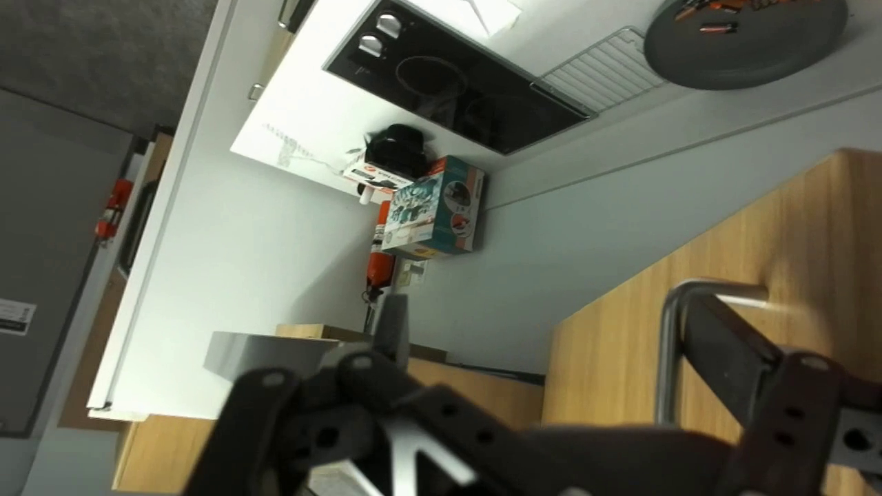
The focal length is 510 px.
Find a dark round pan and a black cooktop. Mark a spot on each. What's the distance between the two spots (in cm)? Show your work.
Dark round pan: at (788, 33), depth ≈ 72.9 cm
Black cooktop: at (402, 57), depth ≈ 98.3 cm
Gap across the image ≈ 58.0 cm
Depth gap = 98.3 − 72.9 = 25.4 cm
Distance = √(gap across the image² + depth gap²) = √(58.0² + 25.4²) = 63.3 cm
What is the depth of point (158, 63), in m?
2.967
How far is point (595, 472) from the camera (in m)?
0.085
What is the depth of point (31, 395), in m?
3.599
